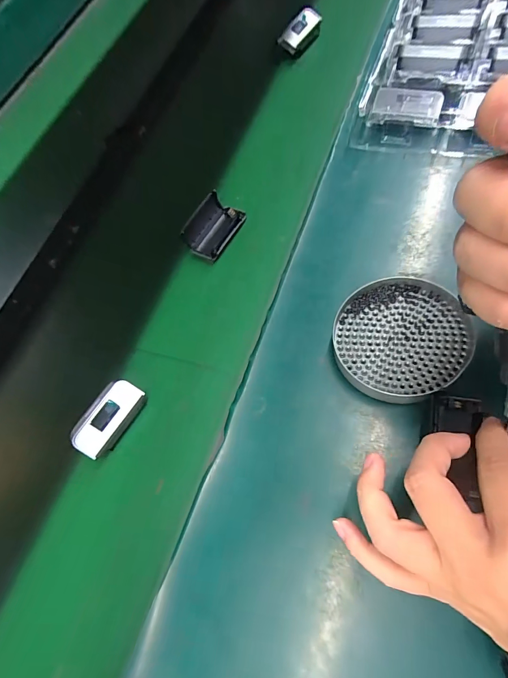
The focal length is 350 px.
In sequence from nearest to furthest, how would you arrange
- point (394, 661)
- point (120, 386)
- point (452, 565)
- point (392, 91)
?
point (452, 565)
point (394, 661)
point (120, 386)
point (392, 91)

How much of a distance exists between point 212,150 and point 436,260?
2.445 ft

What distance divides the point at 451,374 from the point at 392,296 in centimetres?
8.9

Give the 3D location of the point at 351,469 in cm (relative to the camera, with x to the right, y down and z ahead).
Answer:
(8.1, 11.0, 27.0)

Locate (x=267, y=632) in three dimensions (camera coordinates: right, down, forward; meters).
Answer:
(0.011, 0.212, 0.222)

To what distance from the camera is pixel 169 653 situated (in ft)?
0.739

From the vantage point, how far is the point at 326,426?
0.950 feet

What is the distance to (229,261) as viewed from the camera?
16.49 inches

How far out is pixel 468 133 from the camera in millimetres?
397

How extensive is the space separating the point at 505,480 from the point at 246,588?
19.2 centimetres

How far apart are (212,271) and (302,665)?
0.374 metres

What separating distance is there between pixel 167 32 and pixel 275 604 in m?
1.115

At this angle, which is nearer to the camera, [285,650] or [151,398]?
[285,650]

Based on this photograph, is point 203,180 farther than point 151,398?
Yes

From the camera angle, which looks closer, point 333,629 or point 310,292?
point 333,629

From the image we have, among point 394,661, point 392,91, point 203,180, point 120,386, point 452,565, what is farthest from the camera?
point 203,180

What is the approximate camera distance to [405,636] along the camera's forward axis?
209 millimetres

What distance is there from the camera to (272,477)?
0.278 m

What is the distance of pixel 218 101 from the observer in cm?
90.8

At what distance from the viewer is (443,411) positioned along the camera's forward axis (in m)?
0.268

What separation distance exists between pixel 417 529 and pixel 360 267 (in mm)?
254

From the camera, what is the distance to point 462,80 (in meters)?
0.405

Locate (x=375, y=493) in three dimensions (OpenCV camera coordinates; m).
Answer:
(0.074, 0.095, 0.194)
